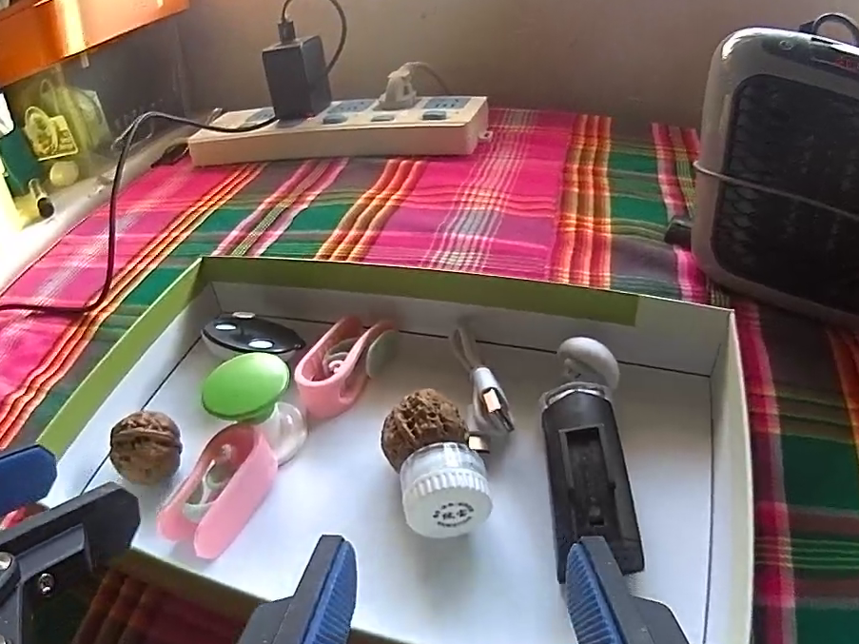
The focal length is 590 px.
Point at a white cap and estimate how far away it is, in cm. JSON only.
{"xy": [447, 497], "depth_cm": 17.1}
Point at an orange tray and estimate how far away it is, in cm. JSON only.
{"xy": [61, 21], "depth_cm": 35.4}
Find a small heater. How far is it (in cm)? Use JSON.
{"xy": [822, 163], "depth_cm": 19.7}
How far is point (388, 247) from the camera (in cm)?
31.2
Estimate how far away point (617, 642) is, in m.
0.084
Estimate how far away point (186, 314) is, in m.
0.254
